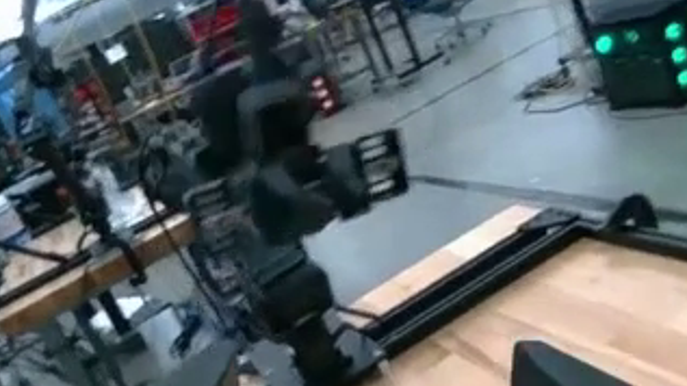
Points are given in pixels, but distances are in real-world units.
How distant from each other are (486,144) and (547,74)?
3.593ft

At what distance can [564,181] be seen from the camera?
11.079 ft

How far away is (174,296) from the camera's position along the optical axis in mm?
3388

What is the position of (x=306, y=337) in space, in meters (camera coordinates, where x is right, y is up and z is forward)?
(-0.042, -0.161, 0.775)

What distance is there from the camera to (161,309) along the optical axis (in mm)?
3287

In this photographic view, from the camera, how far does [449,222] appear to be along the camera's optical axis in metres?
3.475

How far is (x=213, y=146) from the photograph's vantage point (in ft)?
1.981

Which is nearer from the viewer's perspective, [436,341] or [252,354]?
[436,341]

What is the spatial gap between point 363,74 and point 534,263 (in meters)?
5.453

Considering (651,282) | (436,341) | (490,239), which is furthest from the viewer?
(490,239)

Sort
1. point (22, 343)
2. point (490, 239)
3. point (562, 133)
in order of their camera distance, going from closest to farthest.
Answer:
point (490, 239) → point (22, 343) → point (562, 133)

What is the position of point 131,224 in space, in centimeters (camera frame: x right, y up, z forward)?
(-63.4, -9.5, 207.3)

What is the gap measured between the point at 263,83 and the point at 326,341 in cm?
32.8

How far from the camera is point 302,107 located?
0.564 m

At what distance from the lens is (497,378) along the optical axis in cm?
69.3

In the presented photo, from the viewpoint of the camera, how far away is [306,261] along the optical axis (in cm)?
76.3

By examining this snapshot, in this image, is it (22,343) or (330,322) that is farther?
(22,343)

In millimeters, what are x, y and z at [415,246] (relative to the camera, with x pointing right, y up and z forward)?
(337, -258, 3369)

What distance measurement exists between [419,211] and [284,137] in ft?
10.641

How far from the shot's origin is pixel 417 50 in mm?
6251

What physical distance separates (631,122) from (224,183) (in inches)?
139.80

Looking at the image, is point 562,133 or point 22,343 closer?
point 22,343

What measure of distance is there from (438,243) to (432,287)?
2.422m
